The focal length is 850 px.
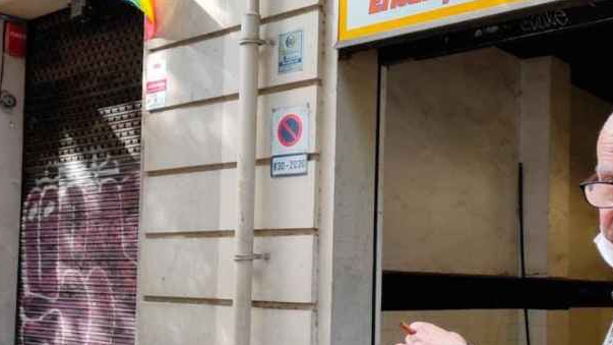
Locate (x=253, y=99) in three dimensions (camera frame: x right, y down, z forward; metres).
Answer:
(-0.39, -0.53, 6.23)

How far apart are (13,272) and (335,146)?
16.1ft

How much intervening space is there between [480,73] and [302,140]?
132 inches

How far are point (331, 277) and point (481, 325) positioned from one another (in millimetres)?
3092

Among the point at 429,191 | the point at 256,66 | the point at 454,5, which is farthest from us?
the point at 429,191

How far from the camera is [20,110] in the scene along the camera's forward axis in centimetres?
947

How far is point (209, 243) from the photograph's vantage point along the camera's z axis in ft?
21.6

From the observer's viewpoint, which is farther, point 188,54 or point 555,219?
point 555,219

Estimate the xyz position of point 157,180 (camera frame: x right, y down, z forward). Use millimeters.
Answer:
(-1242, 68, 7051)

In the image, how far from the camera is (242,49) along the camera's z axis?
6284mm

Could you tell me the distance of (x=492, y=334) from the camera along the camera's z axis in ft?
28.0

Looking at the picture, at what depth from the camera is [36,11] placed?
30.4ft

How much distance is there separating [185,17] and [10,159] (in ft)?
11.2

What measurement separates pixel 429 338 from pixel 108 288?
21.9ft

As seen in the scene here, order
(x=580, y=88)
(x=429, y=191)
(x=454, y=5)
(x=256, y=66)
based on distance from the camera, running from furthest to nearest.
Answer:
(x=580, y=88) → (x=429, y=191) → (x=256, y=66) → (x=454, y=5)

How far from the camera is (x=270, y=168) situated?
623 centimetres

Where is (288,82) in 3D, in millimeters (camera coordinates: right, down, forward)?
(-133, -645, 6186)

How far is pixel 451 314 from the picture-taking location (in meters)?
7.99

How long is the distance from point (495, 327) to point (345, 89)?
3729 mm

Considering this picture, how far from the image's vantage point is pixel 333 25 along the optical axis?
19.7ft

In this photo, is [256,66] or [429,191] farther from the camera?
[429,191]

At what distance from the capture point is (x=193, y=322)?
261 inches
